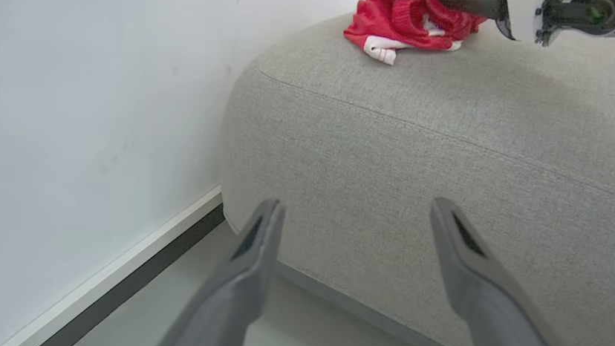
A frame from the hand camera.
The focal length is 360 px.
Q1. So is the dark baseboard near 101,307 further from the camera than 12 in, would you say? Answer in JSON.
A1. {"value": true}

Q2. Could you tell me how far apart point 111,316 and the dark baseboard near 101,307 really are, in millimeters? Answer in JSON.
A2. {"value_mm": 22}

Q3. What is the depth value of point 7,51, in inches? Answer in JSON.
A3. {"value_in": 12.6}

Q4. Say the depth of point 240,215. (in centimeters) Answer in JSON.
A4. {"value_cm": 45.0}

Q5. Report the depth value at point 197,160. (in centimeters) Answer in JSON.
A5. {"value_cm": 56.2}

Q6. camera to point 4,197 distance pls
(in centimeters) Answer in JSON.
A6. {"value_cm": 35.6}

